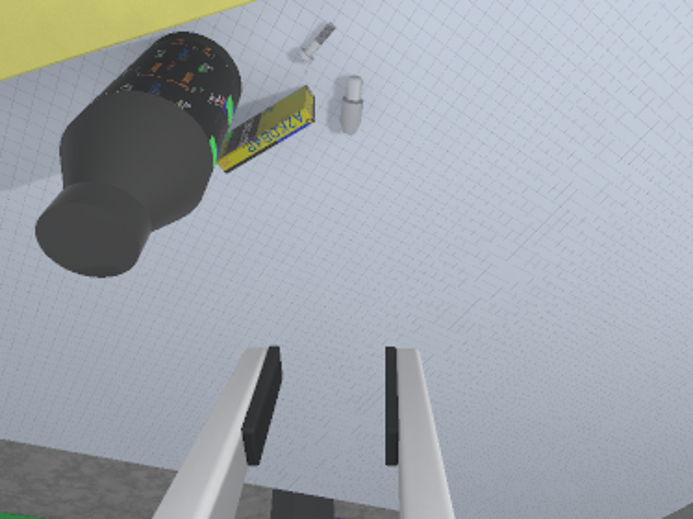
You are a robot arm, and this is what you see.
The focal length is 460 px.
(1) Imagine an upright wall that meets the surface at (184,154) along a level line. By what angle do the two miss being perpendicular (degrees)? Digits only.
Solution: 66
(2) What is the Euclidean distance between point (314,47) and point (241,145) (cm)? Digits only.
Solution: 6.9
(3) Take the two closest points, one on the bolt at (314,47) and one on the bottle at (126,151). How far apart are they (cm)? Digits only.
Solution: 3.7
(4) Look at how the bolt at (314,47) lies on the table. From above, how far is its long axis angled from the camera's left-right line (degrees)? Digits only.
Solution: 47
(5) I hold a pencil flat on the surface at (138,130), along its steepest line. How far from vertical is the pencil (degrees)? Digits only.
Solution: 24
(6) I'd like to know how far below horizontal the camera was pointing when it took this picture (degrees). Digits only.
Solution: 50
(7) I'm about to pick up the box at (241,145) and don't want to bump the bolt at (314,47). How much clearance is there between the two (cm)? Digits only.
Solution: 1.4
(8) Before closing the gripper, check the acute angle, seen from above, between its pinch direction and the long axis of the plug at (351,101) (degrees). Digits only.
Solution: 81
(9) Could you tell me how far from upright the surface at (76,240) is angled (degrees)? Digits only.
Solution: 90
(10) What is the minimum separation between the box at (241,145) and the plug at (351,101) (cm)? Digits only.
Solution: 1.6
